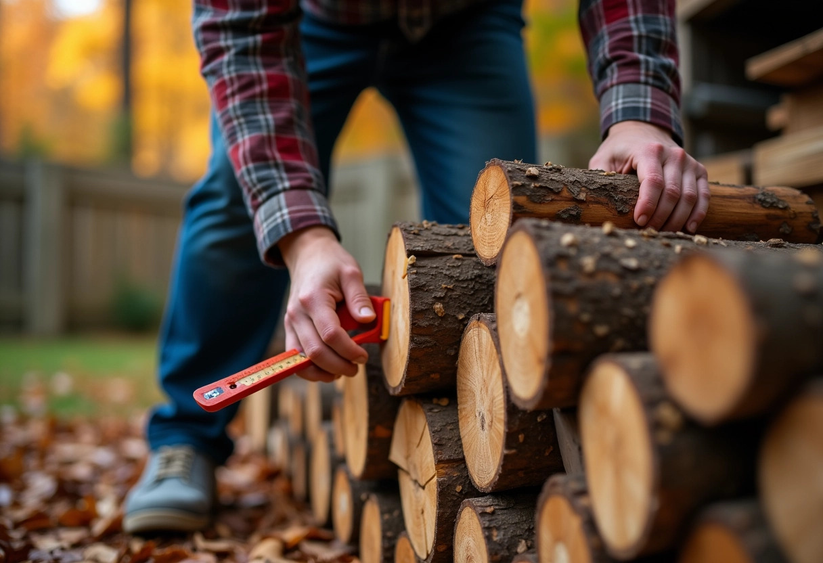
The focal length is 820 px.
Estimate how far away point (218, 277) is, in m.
1.264
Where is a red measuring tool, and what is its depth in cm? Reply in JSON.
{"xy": [288, 361], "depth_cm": 97.6}
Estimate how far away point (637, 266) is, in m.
0.732
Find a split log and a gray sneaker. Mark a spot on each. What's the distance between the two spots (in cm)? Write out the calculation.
Split log: pixel (651, 457), depth ~ 63.3 cm
Gray sneaker: pixel (171, 492), depth ~ 121.3 cm
Gap in the image plane ~ 57.0 cm
Depth gap = 121.3 - 63.3 = 58.0 cm
Total distance = sqrt(gap in the image plane**2 + depth gap**2) = sqrt(57.0**2 + 58.0**2) = 81.3 cm
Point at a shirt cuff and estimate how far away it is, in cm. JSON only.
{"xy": [289, 220], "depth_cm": 102.1}
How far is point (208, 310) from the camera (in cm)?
127.9
